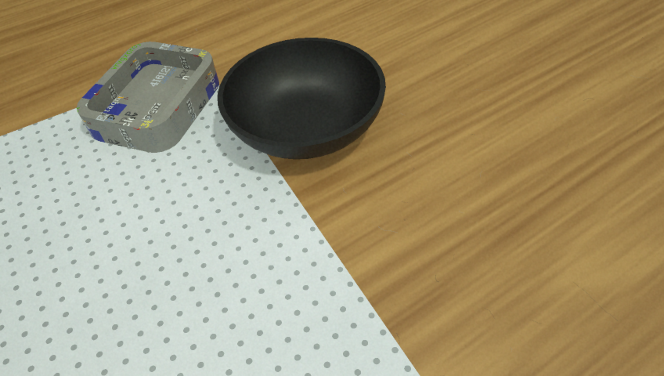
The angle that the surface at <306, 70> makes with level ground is 50°.
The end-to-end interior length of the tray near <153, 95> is 62 millimeters.
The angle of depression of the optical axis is 50°.
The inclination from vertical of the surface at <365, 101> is 42°.
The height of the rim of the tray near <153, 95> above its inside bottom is 13 millimeters.
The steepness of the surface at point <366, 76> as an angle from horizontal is 66°.
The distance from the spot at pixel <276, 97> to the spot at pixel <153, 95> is 76 millimeters.
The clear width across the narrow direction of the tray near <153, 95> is 48 millimeters.
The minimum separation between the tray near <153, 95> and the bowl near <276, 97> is 23 millimeters.
